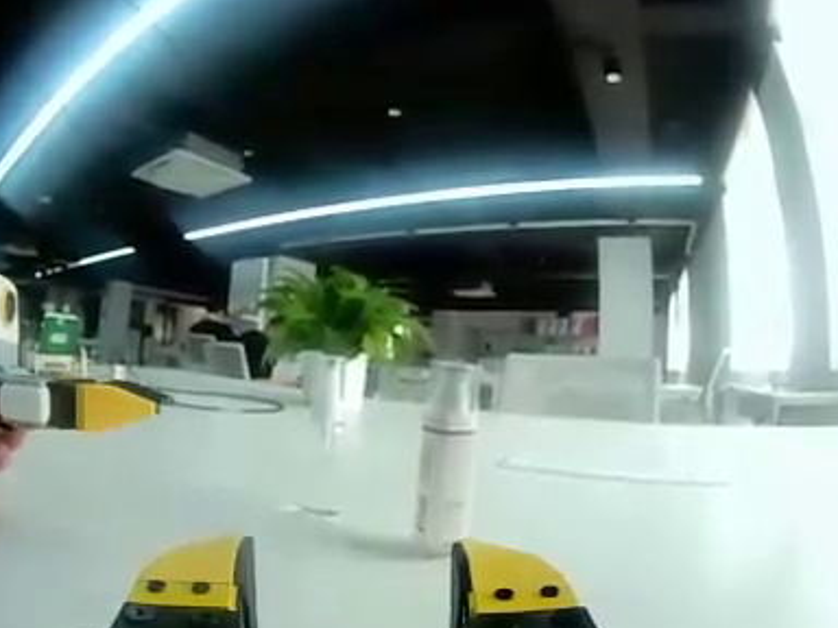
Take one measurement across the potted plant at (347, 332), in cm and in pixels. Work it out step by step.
True size ~ 29.0 cm
Edge pixels: (278, 282), (385, 360)
Size in the image = sqrt((385 - 278)**2 + (360 - 282)**2) = 132 px
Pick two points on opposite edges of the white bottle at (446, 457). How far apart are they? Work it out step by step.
True size ~ 3.2 cm
Edge pixels: (422, 455), (474, 460)
Size in the image = sqrt((474 - 422)**2 + (460 - 455)**2) = 52 px
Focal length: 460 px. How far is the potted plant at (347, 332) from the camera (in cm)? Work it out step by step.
Depth = focal length * true size / size in the image = 460 * 29.0 / 132 = 101.1 cm
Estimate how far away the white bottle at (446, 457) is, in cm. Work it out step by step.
Depth = focal length * true size / size in the image = 460 * 3.2 / 52 = 28.3 cm
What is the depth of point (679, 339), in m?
4.504
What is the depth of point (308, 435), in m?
0.683
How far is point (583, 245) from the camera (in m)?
5.116
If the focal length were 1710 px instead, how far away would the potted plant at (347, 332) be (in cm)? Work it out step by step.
Depth = focal length * true size / size in the image = 1710 * 29.0 / 132 = 375.7 cm
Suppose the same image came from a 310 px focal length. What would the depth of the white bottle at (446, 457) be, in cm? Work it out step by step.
Depth = focal length * true size / size in the image = 310 * 3.2 / 52 = 19.1 cm
